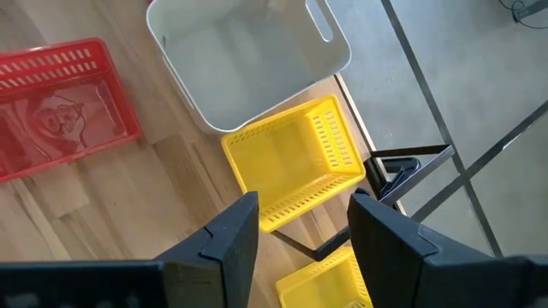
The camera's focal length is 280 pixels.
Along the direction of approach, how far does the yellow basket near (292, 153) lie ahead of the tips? ~0.288 m.
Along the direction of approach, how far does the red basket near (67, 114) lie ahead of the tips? ~0.220 m.
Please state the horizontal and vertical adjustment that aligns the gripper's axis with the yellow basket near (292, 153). Right by 0.011 m, down by 0.086 m.
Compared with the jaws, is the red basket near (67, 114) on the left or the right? Left.
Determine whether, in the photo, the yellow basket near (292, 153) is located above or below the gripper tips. Above.
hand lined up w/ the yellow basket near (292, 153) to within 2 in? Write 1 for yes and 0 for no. 0
